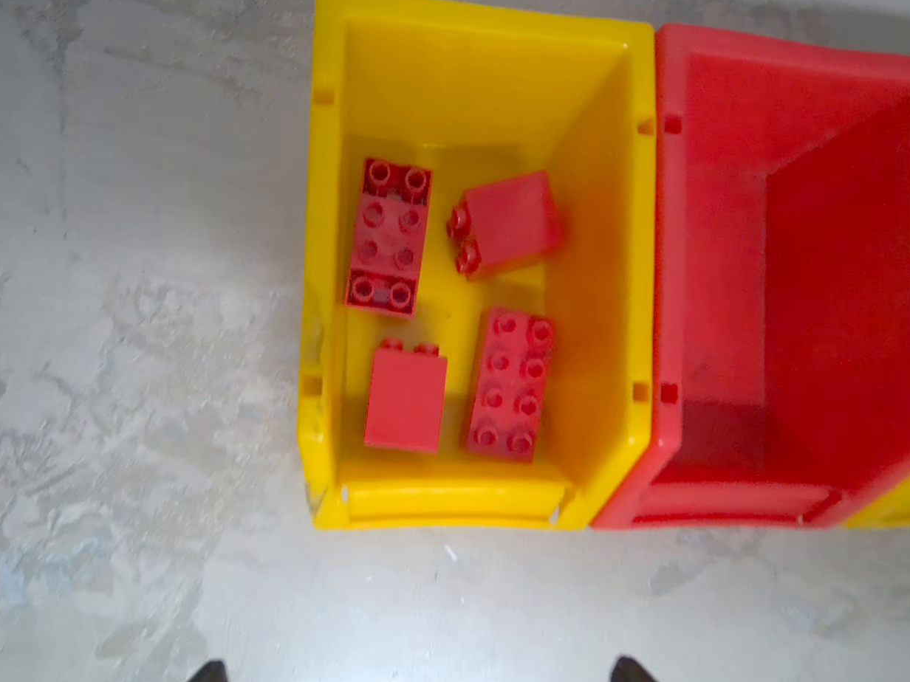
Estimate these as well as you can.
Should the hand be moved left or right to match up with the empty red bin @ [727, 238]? right
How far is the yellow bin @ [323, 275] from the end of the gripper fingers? 11.3 cm
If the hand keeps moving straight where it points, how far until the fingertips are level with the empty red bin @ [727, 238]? 20.3 cm
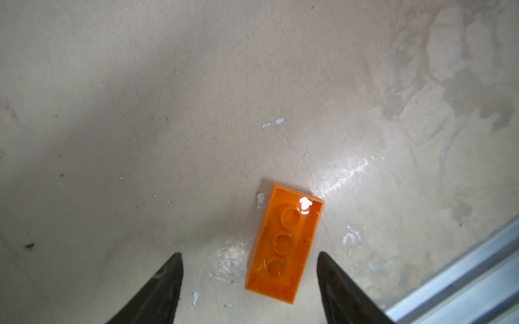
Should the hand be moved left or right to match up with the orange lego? right
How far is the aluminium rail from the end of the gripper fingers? 15.0 cm
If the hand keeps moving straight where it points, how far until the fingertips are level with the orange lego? 1.5 cm
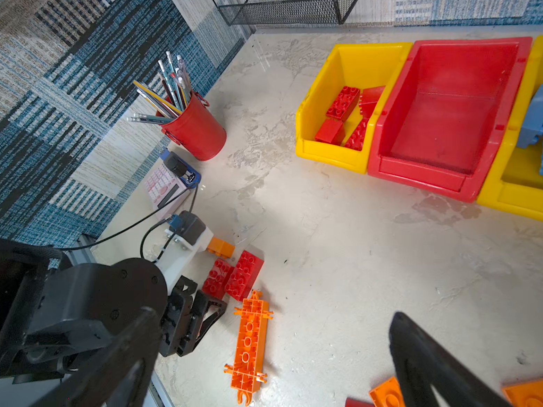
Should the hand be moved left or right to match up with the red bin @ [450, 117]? right
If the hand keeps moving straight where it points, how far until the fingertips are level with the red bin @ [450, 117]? 29.4 cm
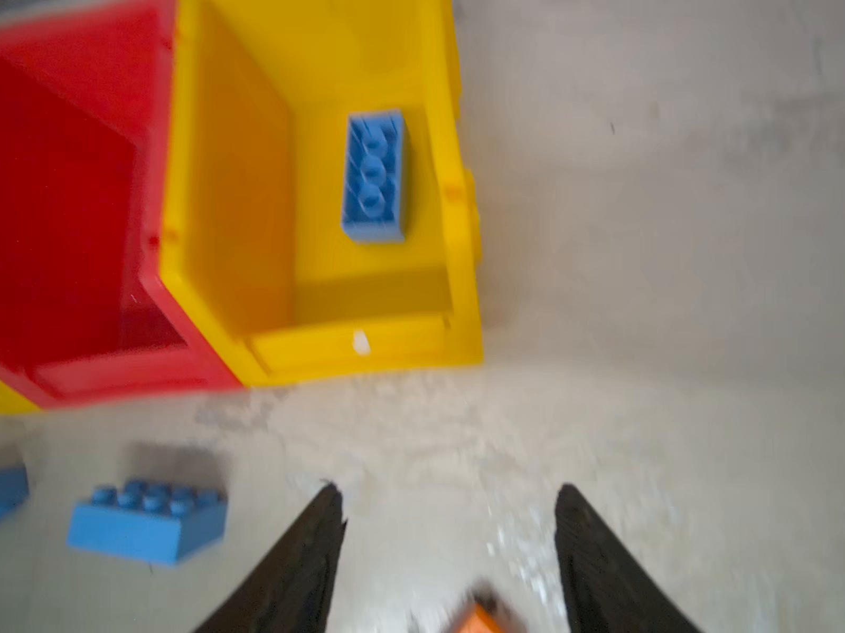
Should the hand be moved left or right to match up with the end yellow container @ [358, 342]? left
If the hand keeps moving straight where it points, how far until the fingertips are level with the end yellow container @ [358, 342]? 7.8 cm
